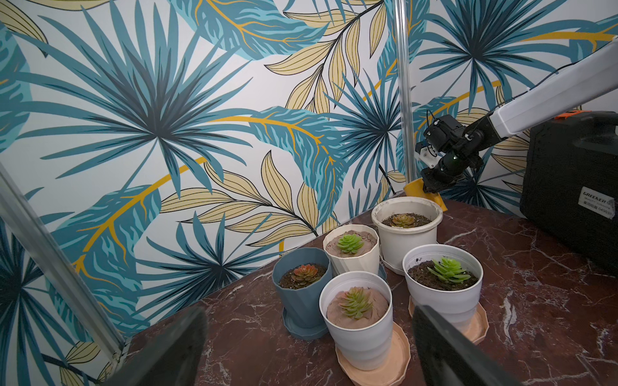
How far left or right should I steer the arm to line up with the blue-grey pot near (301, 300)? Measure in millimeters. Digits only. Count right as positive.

-15

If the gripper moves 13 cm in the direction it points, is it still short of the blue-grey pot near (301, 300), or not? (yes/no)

yes

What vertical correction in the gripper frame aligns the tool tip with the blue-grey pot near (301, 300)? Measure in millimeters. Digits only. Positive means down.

293

